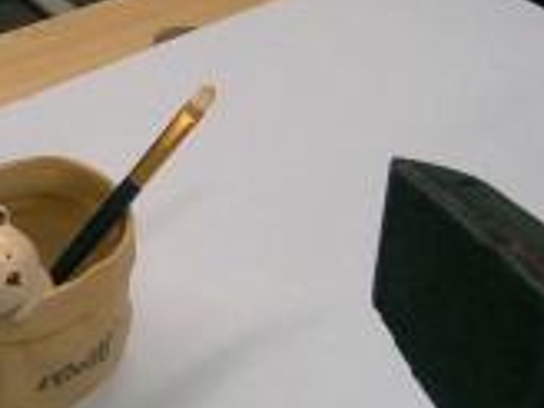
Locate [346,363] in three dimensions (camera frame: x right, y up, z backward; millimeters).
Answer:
(30, -68, -327)

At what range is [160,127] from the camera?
0.420m

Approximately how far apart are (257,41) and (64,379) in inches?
12.26

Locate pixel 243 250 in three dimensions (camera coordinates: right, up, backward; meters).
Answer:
(-0.015, -0.023, -0.363)

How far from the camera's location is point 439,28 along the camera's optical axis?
55.8 centimetres

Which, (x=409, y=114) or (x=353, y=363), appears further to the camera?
(x=409, y=114)

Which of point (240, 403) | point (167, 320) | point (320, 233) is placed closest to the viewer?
point (240, 403)

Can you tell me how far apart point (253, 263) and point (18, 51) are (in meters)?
0.251

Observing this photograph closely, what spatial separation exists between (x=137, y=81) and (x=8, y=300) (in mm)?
266

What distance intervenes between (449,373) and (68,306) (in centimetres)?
16.7

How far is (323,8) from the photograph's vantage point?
1.809ft

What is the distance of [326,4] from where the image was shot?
0.558 metres

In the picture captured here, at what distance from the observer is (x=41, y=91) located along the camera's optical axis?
42.3cm

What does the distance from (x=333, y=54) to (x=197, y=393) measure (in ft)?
0.932

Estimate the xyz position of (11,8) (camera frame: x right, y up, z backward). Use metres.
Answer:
(-0.660, 0.502, -1.737)

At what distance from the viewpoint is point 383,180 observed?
421mm

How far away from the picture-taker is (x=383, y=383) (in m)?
0.324

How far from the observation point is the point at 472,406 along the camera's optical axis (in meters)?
0.088

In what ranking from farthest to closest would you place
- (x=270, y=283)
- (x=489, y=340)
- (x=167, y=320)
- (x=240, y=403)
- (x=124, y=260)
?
(x=270, y=283), (x=167, y=320), (x=240, y=403), (x=124, y=260), (x=489, y=340)

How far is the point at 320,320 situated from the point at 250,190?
0.087m

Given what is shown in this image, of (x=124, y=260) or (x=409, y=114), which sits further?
(x=409, y=114)

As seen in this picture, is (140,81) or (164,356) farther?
(140,81)

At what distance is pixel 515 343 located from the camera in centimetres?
8.1
